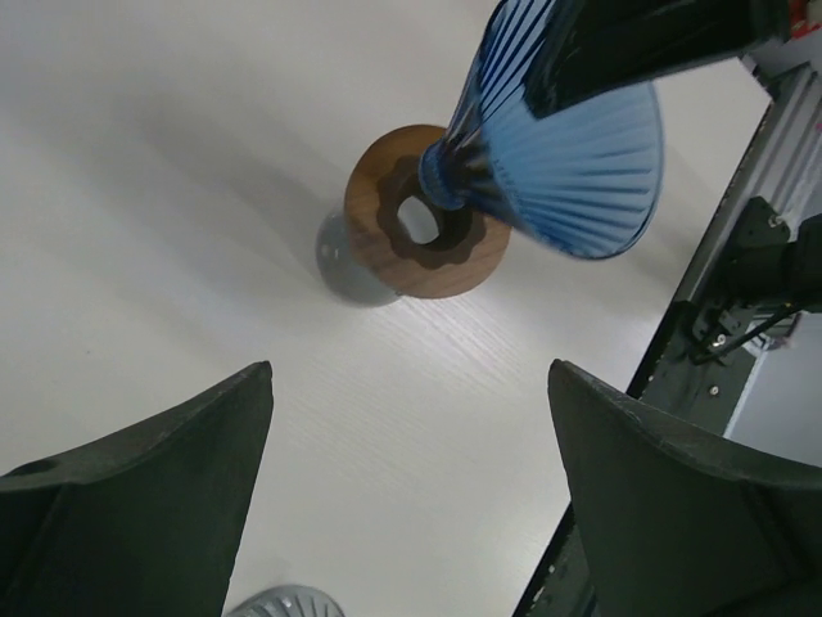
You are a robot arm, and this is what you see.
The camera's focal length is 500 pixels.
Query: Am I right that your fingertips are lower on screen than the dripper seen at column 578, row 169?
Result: Yes.
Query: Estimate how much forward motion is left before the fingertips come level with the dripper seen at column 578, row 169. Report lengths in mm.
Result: Depth-wise, along the approach, the dripper seen at column 578, row 169 lies in front of the fingers by 99 millimetres.
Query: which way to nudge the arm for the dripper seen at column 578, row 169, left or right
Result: For alignment with the dripper seen at column 578, row 169, the direction of travel is right.
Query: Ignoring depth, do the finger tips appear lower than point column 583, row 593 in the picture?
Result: No.
